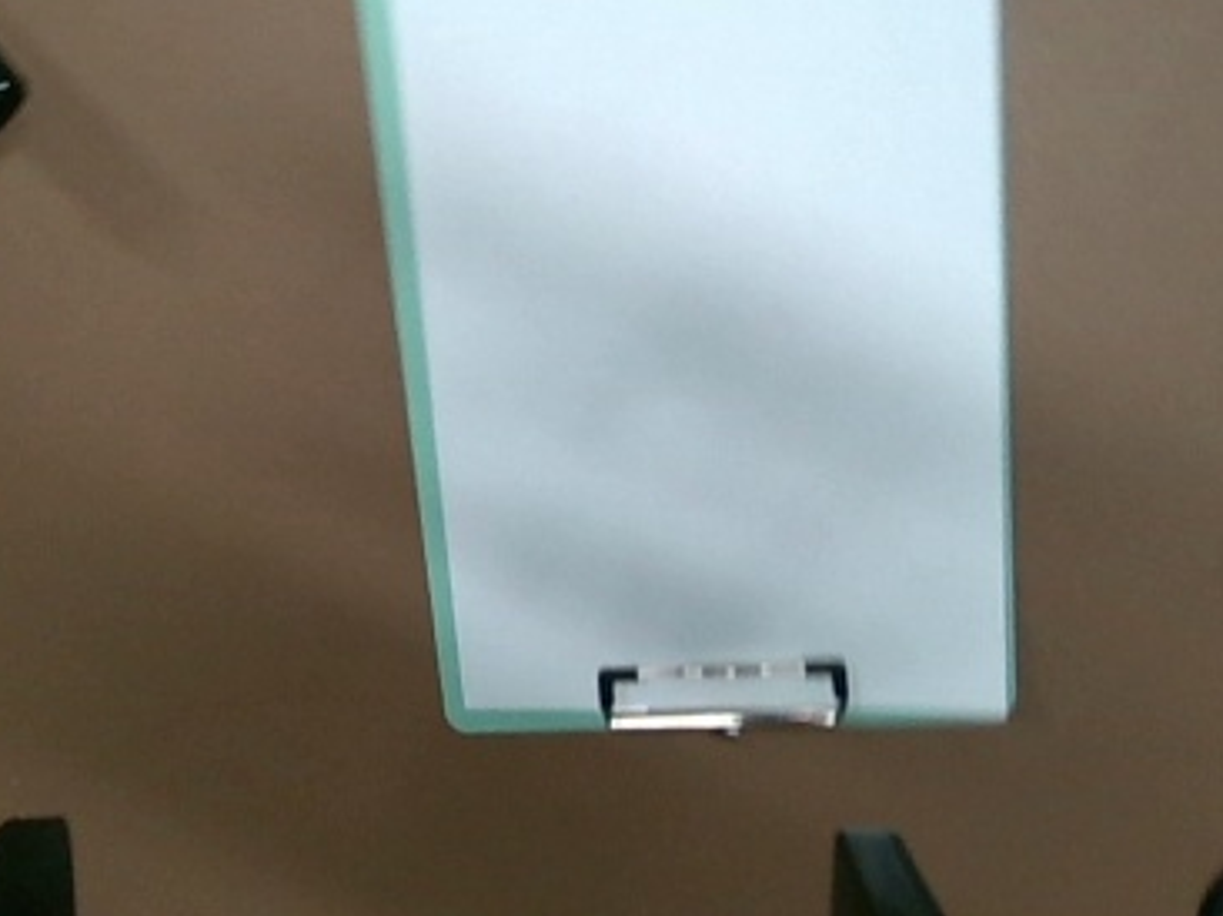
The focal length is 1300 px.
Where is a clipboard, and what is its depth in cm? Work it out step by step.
Position in the image: (686, 132)
Endpoints: (397, 314), (1004, 289)
Span in pixels = sqrt((1004 - 397)**2 + (314 - 289)**2) = 608 px
True span ~ 22.2 cm
Distance from the camera = focal length * true span / span in pixels = 1300 * 22.2 / 608 = 47.5 cm
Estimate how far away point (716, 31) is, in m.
0.454
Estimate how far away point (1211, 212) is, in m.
0.444
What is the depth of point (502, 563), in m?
0.507
